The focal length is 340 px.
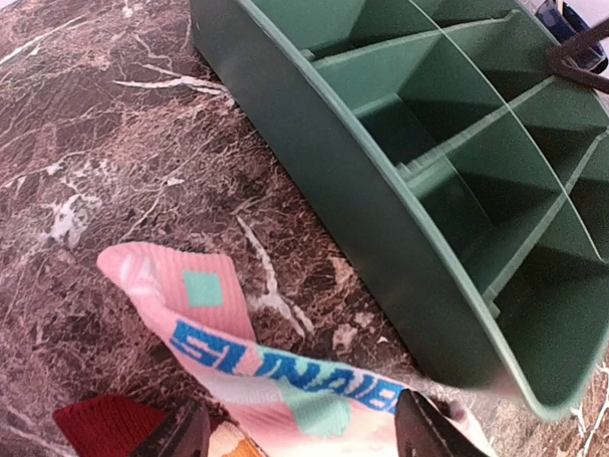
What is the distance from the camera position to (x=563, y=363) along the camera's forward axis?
12.1 cm

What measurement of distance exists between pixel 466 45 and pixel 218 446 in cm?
28.5

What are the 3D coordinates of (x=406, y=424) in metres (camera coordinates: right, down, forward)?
(0.025, 0.047, 0.072)

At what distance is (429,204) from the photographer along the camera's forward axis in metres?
0.209

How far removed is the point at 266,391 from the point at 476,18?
0.304 metres

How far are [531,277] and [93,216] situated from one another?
0.900 feet

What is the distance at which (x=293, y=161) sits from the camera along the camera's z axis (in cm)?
16.7

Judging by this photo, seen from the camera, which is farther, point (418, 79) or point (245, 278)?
point (418, 79)

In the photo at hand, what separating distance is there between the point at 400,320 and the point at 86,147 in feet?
0.644

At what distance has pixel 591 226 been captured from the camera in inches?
7.65

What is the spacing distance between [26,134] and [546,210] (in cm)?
30.3

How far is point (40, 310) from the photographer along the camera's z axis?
0.135 m

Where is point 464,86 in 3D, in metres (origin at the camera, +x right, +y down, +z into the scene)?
(0.096, -0.085, 0.180)

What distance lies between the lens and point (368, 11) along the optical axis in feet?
0.666

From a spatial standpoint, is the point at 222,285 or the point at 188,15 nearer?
the point at 222,285

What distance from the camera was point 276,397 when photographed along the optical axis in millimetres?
106

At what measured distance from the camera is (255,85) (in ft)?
0.510

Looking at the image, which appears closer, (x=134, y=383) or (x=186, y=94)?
(x=134, y=383)

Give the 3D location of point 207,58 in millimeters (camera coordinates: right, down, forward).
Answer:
(-60, -105, 190)

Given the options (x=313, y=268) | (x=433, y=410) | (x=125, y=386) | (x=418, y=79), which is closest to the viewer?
(x=433, y=410)

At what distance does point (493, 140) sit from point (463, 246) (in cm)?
7.0

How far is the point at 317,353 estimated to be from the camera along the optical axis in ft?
0.545

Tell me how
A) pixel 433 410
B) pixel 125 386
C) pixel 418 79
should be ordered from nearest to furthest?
pixel 433 410 → pixel 125 386 → pixel 418 79
